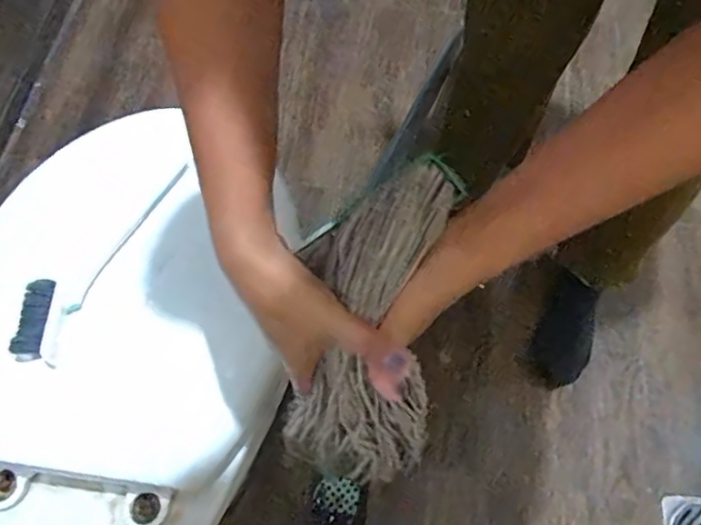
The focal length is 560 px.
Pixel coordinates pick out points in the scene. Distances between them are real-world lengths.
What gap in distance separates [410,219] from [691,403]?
0.818 meters

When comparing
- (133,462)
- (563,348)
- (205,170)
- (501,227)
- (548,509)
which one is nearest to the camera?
(205,170)

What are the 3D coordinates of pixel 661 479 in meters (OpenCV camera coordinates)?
(0.487, 0.340, 0.873)

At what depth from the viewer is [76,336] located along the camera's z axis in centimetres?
54.8

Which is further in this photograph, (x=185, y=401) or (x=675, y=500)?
(x=675, y=500)

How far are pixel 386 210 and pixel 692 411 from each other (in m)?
0.827

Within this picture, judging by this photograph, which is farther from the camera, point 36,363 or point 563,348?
point 563,348

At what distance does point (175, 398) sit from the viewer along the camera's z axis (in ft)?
1.808

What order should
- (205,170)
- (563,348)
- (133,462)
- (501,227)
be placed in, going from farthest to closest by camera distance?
(563,348) > (133,462) > (501,227) > (205,170)

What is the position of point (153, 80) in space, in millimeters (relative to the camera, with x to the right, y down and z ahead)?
(-434, -401, 1233)

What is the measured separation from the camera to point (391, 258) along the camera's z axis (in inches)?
13.66

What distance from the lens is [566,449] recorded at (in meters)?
0.881

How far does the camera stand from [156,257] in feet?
1.934

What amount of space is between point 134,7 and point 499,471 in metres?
1.215

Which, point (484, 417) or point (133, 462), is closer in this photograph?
point (133, 462)

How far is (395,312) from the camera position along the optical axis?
0.358m

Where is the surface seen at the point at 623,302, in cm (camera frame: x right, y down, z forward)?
(47.1, 7.0, 96.3)

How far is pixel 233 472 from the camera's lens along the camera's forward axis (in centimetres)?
56.2

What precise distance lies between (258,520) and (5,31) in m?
1.236

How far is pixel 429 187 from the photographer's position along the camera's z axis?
35.7 cm

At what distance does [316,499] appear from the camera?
35.36 inches

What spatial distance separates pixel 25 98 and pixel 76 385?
0.900 metres

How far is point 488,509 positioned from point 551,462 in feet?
0.401
